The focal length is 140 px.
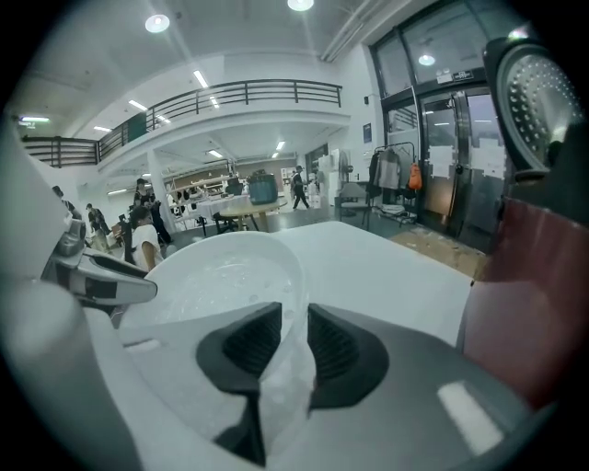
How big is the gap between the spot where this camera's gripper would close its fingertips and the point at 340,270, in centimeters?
18.8

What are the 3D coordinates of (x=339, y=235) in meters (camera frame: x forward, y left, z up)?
(0.411, -0.131, 0.000)

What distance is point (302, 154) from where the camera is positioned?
4984 mm

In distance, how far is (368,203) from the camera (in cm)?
215.4

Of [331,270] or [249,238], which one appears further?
[331,270]

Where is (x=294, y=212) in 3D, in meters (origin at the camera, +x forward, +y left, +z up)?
(3.757, 0.053, 0.630)

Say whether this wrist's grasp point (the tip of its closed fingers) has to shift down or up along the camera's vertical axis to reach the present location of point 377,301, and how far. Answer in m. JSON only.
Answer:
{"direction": "down", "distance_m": 0.048}

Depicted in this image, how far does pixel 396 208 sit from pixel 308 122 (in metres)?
2.92

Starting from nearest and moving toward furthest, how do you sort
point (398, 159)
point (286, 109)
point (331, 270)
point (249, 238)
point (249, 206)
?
1. point (249, 238)
2. point (331, 270)
3. point (249, 206)
4. point (398, 159)
5. point (286, 109)

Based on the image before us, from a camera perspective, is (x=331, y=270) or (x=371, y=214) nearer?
(x=331, y=270)

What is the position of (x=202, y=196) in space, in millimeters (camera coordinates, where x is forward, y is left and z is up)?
(3115, 2396, 1021)

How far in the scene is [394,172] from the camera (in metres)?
2.30

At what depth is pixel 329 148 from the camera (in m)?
4.36

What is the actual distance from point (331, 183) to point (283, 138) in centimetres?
246.6

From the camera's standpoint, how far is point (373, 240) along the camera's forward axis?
36.4cm

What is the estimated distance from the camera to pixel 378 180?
97.30 inches

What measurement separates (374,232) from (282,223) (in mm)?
1834

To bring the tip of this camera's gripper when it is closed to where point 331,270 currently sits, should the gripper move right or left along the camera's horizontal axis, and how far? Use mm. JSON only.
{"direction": "right", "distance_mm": 79}

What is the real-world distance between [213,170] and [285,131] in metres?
2.90

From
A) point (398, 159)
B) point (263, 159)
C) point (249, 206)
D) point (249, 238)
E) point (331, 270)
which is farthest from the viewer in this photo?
point (263, 159)

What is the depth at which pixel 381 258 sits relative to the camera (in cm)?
28.3

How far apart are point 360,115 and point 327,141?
191.2cm

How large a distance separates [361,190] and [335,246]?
7.592 ft

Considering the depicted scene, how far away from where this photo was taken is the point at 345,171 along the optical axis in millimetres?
2736

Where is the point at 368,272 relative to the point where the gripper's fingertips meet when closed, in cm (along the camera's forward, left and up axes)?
(14.2, -14.9, -1.9)

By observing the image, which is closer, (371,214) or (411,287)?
(411,287)

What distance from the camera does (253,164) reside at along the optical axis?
16.058 ft
